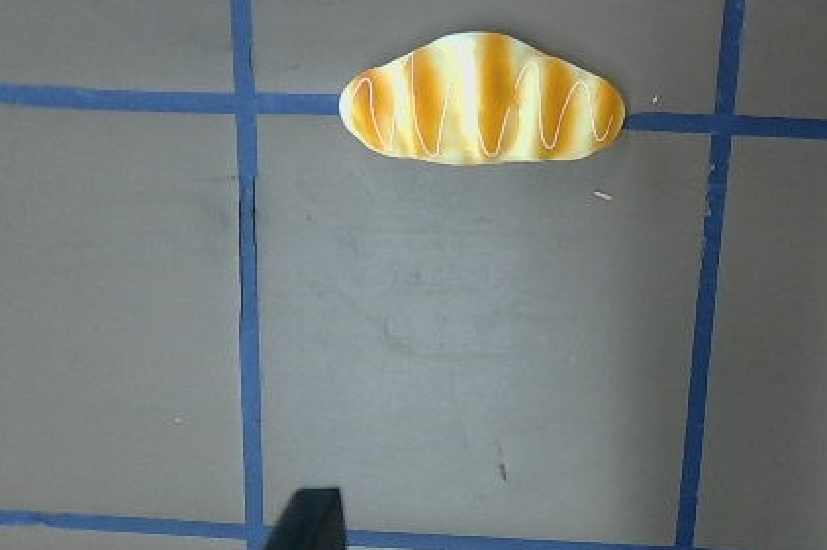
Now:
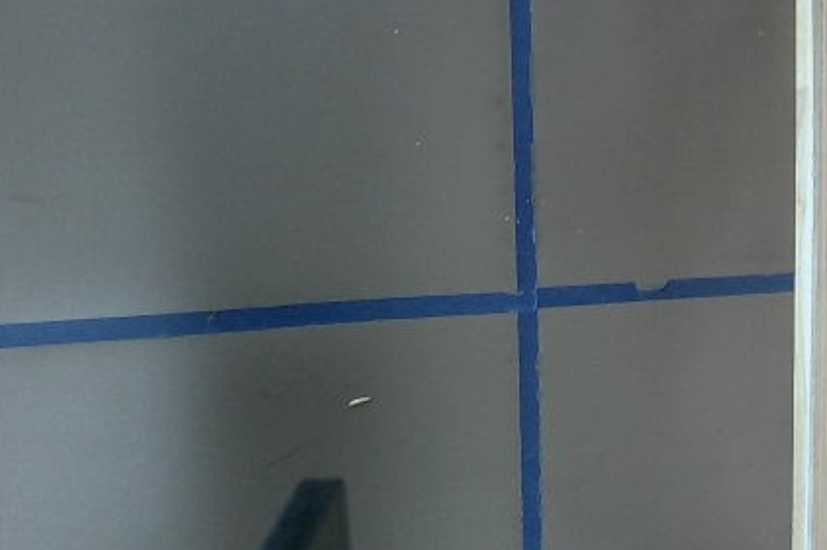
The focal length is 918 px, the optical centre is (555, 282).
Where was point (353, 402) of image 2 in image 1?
out of view
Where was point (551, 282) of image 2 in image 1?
out of view
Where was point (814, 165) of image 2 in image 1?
out of view
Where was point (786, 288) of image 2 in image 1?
out of view
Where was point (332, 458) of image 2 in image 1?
out of view
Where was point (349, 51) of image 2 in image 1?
out of view
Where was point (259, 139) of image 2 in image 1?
out of view
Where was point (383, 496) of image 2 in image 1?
out of view
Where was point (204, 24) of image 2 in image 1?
out of view
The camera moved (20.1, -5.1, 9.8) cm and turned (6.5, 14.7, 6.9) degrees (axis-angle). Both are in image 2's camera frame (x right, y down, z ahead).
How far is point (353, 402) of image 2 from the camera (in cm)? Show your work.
In image 1: out of view, so can't triangulate
Depth by eye ≈ 40.9 cm
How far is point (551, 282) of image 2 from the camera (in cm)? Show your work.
In image 1: out of view, so can't triangulate
Depth by eye ≈ 42.6 cm
